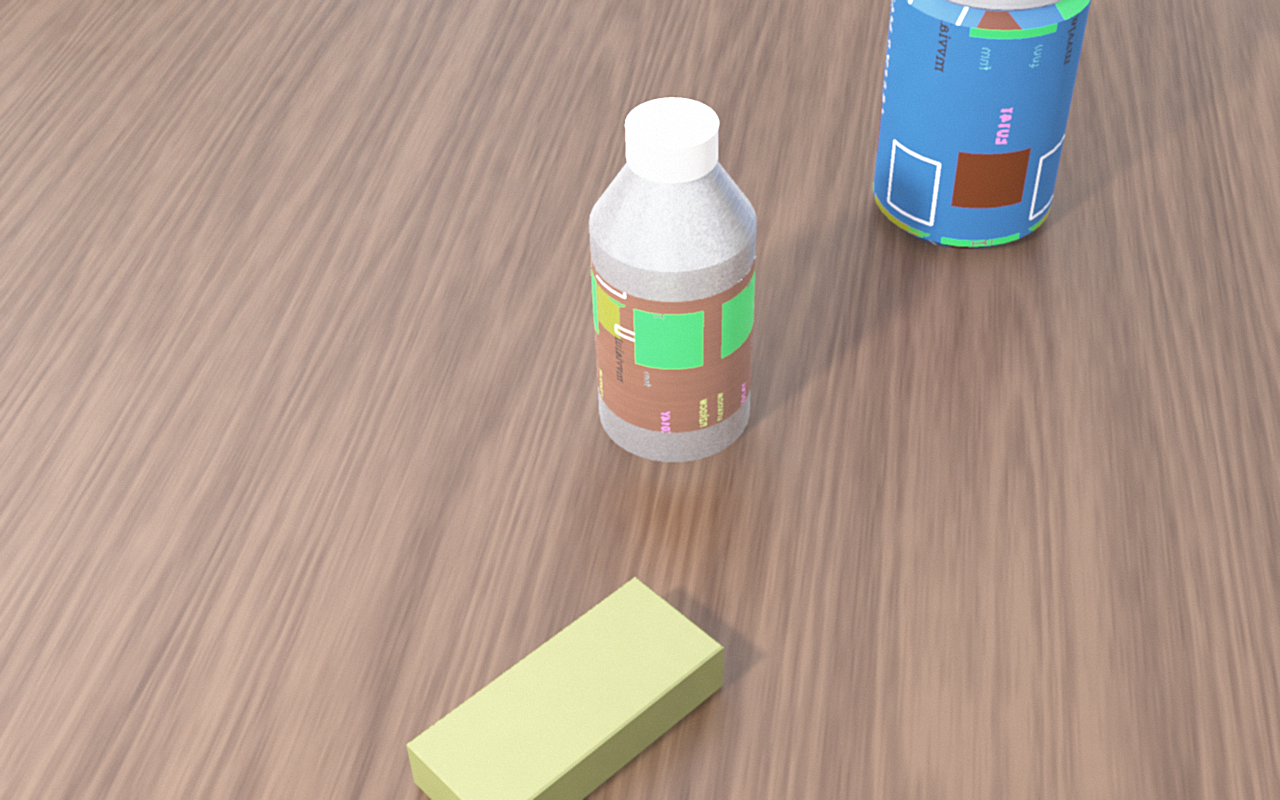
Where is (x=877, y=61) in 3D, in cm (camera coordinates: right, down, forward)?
(11.8, -16.8, 76.7)

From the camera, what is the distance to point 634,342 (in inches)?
20.81

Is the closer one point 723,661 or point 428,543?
point 723,661

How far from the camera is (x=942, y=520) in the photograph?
539 millimetres

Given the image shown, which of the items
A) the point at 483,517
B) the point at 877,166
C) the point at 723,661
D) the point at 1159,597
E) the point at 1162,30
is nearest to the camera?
the point at 723,661

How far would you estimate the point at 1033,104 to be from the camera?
601 millimetres

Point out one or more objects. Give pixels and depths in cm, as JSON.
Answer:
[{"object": "bottle", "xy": [673, 289], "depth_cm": 50.9}]

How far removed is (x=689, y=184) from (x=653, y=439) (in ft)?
0.34

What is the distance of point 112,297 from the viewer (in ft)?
2.10

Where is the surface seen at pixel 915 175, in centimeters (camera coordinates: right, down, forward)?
(11.3, -9.2, 63.3)

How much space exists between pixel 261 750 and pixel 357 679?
0.04m

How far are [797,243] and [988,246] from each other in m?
0.08

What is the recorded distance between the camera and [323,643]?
0.51 metres

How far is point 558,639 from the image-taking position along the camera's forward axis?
0.48 meters

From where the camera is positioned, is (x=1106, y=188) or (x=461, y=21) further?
(x=461, y=21)

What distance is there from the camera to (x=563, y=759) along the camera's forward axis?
1.463ft

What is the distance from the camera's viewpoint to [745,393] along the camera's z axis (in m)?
0.56

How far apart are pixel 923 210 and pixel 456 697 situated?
0.29 meters
